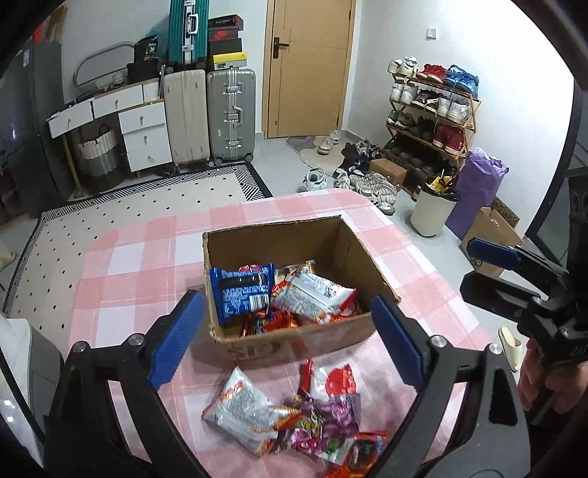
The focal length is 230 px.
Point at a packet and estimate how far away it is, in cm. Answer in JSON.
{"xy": [305, 294], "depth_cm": 31.6}
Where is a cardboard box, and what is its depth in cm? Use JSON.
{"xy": [384, 166], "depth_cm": 191.9}
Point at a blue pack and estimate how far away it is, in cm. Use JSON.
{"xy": [243, 291], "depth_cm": 31.2}
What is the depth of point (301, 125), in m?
2.832
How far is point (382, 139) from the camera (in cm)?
257.8
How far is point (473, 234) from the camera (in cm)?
132.9
